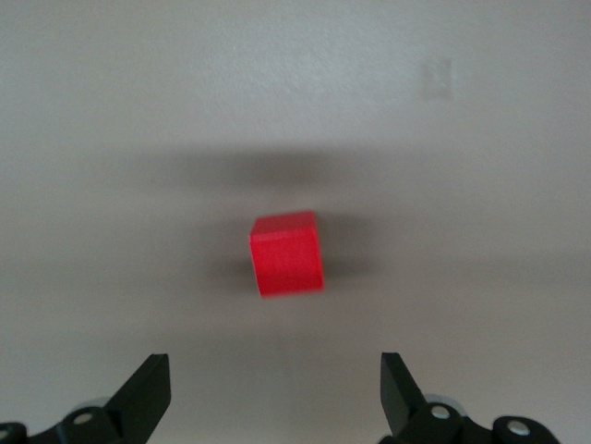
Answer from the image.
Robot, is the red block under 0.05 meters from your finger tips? nope
